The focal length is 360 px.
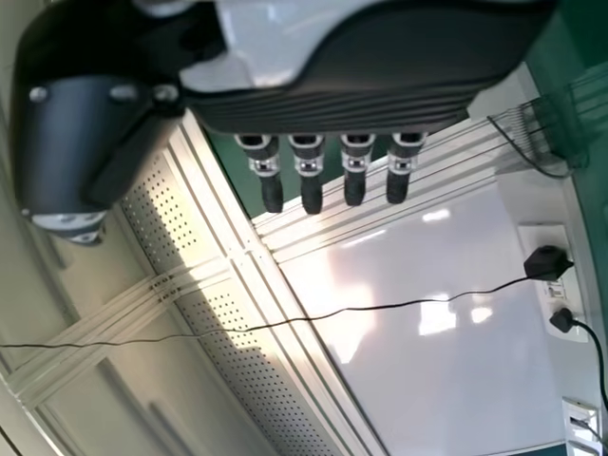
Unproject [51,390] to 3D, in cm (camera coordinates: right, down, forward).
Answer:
(-55.2, 33.0, 55.4)

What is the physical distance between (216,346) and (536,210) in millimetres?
837

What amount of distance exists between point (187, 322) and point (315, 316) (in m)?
0.404

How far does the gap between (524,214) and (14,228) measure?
984mm

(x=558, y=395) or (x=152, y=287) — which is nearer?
(x=558, y=395)

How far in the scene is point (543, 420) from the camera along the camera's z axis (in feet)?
2.105

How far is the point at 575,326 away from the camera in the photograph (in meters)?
0.480

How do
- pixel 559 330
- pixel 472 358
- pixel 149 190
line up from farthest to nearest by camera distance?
pixel 149 190, pixel 472 358, pixel 559 330

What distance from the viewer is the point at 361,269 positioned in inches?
27.37

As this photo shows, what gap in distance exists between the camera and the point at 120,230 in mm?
858

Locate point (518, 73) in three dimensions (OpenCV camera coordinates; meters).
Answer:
(0.248, -0.199, 0.396)

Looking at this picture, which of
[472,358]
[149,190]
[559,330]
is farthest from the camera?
[149,190]

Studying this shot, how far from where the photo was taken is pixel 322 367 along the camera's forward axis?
31.95 inches

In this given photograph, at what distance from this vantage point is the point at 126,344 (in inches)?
29.74

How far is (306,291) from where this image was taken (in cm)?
76.1

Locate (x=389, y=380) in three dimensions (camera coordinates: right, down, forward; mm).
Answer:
(147, 344, 762)

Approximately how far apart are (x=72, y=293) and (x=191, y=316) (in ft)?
1.073

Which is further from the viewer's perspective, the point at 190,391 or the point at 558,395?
the point at 190,391

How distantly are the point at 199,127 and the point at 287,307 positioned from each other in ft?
1.409

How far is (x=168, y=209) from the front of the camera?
0.806 metres

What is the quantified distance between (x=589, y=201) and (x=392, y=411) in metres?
0.642

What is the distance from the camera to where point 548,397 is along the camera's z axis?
2.034 ft

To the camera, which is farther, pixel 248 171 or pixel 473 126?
pixel 248 171
